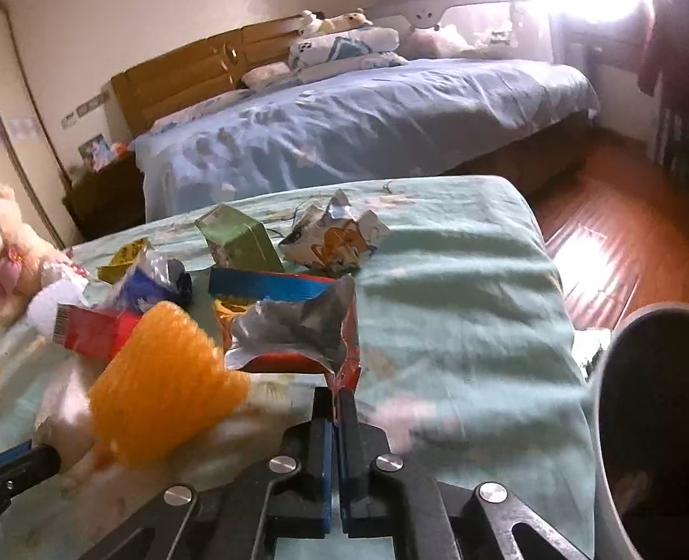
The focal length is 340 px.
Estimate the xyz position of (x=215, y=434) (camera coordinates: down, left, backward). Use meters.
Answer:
(0.080, 0.067, -0.155)

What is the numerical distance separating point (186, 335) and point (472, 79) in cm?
93.7

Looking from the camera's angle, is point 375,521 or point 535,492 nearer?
point 375,521

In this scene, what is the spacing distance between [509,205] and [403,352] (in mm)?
175

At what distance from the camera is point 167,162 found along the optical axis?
20.91 inches

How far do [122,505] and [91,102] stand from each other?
8.231ft

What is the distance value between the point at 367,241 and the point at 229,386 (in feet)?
0.436

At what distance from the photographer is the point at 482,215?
0.253m

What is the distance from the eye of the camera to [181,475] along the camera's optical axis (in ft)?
0.452

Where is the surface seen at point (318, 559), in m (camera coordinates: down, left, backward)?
(0.110, 0.009, -0.100)

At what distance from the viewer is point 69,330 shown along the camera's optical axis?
0.624 feet

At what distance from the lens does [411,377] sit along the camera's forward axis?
16.1cm

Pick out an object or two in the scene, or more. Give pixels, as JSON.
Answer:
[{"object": "grey bin", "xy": [678, 455]}]

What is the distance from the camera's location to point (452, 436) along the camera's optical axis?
132mm

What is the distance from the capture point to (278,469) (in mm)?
69

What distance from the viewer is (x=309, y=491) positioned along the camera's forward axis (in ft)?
0.213

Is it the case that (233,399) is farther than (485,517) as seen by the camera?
Yes

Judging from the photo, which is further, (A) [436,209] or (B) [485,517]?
(A) [436,209]
